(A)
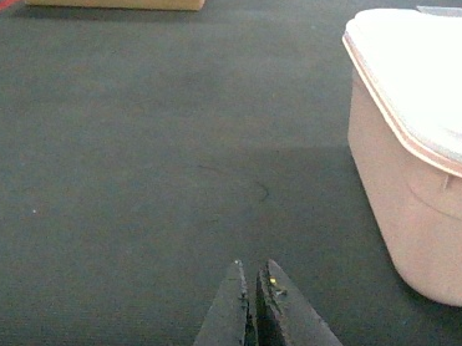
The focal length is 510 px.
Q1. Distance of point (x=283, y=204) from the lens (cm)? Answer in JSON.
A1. {"value_cm": 52.2}

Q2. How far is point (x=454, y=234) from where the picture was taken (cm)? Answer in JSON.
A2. {"value_cm": 34.9}

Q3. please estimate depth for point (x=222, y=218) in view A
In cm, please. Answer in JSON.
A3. {"value_cm": 49.9}

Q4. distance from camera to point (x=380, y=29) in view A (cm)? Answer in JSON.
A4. {"value_cm": 50.1}

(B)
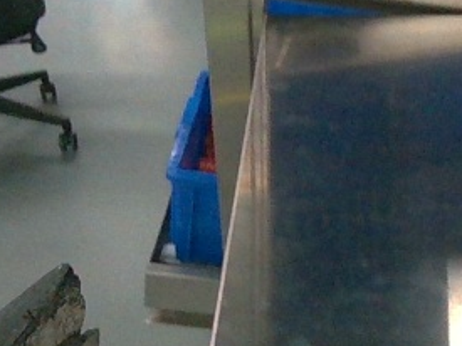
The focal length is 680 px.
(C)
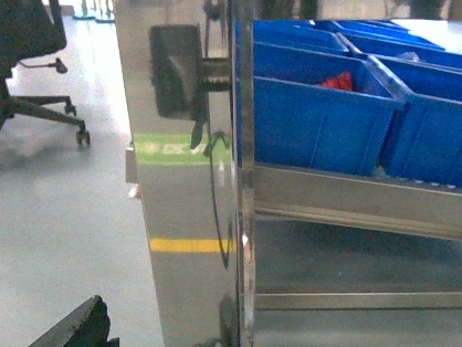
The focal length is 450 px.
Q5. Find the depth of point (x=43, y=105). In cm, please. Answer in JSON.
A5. {"value_cm": 213.0}

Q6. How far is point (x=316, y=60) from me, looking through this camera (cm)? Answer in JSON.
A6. {"value_cm": 111.7}

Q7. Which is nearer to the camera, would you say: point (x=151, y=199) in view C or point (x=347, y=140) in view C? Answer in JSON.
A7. {"value": "point (x=151, y=199) in view C"}

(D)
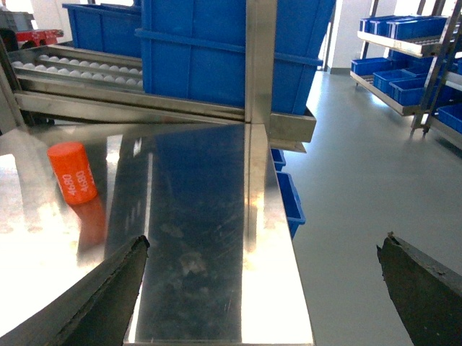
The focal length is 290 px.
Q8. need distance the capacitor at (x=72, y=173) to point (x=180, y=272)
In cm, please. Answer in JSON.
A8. {"value_cm": 22.0}

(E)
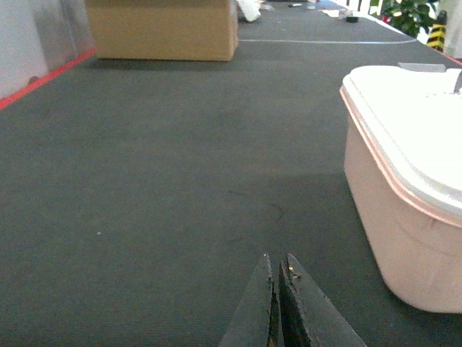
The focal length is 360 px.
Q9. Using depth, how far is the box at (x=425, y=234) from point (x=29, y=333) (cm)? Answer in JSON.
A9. {"value_cm": 38.0}

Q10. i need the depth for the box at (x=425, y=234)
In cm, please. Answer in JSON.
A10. {"value_cm": 27.9}

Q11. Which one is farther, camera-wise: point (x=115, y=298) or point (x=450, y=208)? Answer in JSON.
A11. {"value": "point (x=115, y=298)"}

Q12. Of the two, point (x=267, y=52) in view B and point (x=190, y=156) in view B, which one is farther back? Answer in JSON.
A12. {"value": "point (x=190, y=156) in view B"}

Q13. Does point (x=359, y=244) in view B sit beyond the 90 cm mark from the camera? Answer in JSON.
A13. {"value": false}

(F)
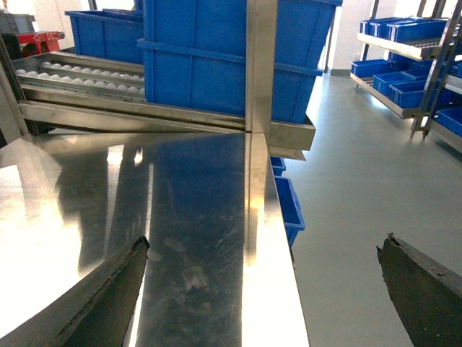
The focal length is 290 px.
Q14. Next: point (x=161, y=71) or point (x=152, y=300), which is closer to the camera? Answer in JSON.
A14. {"value": "point (x=152, y=300)"}

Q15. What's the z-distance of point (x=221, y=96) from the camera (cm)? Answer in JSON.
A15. {"value_cm": 80.1}

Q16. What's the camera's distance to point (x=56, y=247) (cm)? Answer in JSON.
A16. {"value_cm": 39.0}

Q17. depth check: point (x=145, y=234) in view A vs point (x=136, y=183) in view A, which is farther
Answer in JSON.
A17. {"value": "point (x=136, y=183) in view A"}

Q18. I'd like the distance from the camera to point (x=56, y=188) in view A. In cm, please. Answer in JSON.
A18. {"value_cm": 53.5}

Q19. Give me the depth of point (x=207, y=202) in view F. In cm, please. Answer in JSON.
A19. {"value_cm": 48.7}

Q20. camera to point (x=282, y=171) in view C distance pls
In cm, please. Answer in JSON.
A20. {"value_cm": 85.3}

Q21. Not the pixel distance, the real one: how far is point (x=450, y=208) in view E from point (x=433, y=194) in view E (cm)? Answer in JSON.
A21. {"value_cm": 1.4}

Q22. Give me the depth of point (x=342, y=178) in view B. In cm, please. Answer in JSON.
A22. {"value_cm": 44.8}

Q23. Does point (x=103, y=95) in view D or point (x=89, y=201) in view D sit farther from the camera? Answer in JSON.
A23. {"value": "point (x=103, y=95) in view D"}

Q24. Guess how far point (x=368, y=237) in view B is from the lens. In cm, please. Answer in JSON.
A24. {"value_cm": 39.4}

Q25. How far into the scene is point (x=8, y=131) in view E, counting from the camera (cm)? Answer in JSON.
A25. {"value_cm": 74.9}

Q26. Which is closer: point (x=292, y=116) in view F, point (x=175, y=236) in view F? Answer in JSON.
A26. {"value": "point (x=175, y=236) in view F"}

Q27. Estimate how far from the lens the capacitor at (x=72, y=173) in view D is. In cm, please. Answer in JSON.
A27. {"value_cm": 40.8}

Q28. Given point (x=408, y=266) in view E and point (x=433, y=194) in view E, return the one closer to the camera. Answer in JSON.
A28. {"value": "point (x=433, y=194) in view E"}

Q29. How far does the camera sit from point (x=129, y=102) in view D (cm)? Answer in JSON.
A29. {"value_cm": 76.2}

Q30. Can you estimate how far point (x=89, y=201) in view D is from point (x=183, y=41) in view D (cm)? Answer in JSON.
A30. {"value_cm": 48.1}

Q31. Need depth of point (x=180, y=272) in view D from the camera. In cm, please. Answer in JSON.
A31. {"value_cm": 32.6}

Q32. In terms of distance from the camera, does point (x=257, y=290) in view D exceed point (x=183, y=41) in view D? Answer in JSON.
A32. {"value": false}

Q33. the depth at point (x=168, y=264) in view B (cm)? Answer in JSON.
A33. {"value_cm": 108.5}

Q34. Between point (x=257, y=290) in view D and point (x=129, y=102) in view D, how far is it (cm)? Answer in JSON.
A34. {"value_cm": 63.7}

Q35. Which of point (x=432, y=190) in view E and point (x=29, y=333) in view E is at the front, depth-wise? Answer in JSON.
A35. {"value": "point (x=432, y=190) in view E"}

